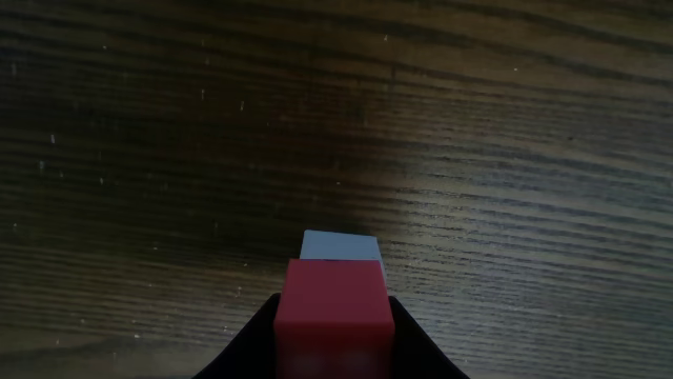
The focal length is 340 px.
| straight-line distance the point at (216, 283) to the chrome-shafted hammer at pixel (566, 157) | not in the image |
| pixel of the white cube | (342, 247) |
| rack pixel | not in frame |
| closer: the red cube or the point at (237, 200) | the red cube |
